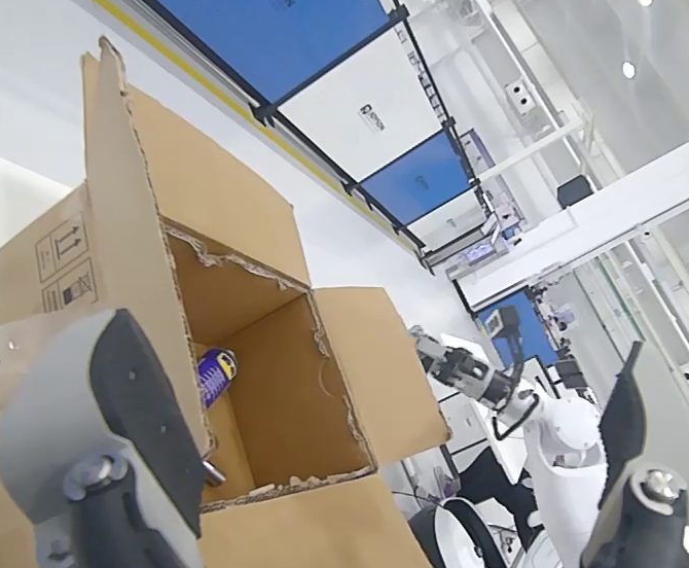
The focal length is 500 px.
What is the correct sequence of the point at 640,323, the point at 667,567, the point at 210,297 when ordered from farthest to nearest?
the point at 640,323 → the point at 210,297 → the point at 667,567

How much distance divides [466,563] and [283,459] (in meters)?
1.61

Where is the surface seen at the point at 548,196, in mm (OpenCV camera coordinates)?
(2762, -1196, 6533)

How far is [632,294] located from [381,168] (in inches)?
184.41

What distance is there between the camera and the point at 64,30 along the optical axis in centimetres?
191.2

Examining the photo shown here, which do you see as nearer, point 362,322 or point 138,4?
point 362,322

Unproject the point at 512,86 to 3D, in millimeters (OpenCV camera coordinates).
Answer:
(2266, -2661, 6619)

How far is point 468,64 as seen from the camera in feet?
21.40

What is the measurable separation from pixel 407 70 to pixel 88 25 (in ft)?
6.76

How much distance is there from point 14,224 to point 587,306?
7405 millimetres

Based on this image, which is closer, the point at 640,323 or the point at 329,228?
the point at 329,228

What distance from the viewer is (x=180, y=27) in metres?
2.63

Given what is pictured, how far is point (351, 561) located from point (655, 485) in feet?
1.13

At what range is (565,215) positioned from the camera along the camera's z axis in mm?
5902

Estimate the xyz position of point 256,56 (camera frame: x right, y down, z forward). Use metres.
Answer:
(-0.502, -1.310, 2.947)

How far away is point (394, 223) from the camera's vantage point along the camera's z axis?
17.255 feet

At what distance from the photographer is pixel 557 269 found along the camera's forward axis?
6.00 metres

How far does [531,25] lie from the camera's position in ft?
23.26

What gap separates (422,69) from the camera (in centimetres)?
349.7

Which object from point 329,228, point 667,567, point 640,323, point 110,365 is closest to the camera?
point 667,567

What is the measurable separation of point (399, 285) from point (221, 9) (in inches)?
105.78

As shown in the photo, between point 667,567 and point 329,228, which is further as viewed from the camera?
point 329,228

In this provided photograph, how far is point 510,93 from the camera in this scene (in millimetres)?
6627
